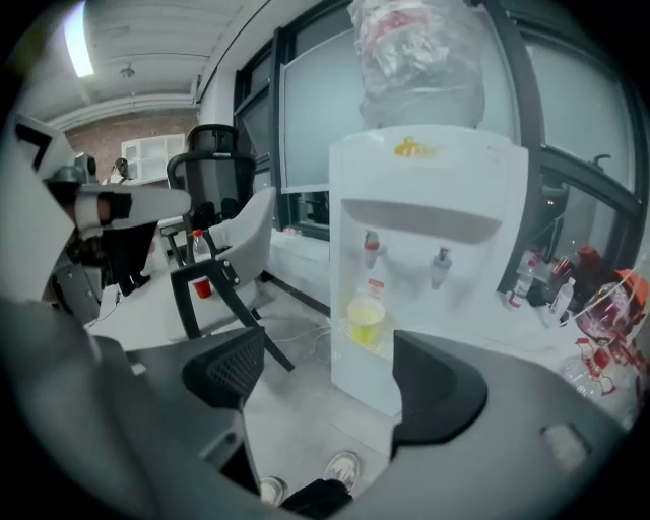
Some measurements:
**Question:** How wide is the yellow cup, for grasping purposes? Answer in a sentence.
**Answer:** The yellow cup is roughly 2.6 in across.

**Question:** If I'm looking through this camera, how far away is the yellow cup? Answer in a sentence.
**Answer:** From where the picture was taken, the yellow cup is about 11.9 in away.

